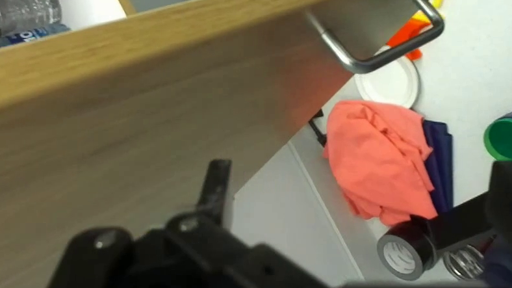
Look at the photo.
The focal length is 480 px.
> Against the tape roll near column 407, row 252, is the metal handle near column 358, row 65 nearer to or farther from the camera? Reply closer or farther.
closer
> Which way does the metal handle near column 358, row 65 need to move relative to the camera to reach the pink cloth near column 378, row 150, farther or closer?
farther
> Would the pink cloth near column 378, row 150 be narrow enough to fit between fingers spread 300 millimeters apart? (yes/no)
Yes.
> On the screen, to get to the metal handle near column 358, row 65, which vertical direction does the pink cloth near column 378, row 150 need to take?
up
